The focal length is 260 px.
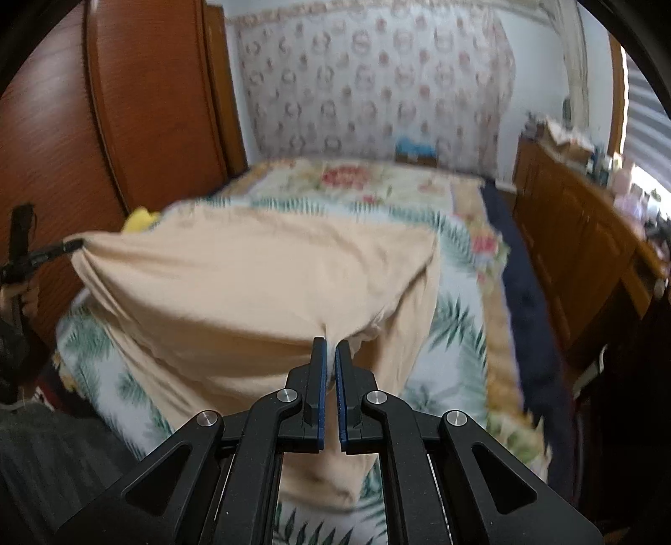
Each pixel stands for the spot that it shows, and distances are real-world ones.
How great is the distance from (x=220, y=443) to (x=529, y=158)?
2.15 meters

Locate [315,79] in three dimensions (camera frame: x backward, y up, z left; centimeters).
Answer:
(-161.7, 159.2, 10.4)

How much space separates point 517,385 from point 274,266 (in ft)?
1.75

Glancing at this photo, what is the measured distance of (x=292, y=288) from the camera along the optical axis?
0.899ft

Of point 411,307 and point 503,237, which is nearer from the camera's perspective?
point 411,307

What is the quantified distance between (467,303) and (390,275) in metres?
0.10

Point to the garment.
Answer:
(260, 284)

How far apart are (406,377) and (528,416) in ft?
1.35

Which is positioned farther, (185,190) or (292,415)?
(185,190)

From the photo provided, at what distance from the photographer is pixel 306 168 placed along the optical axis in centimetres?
138.7

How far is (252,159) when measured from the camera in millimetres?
2239

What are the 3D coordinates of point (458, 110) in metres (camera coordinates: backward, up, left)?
(-1.461, 1.264, -0.971)

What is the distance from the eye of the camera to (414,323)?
0.833 ft

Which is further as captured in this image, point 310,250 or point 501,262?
point 501,262

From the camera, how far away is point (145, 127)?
76.7cm

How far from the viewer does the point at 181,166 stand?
1048 millimetres

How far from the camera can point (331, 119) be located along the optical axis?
1.83 m

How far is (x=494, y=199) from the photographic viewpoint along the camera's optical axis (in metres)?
1.04
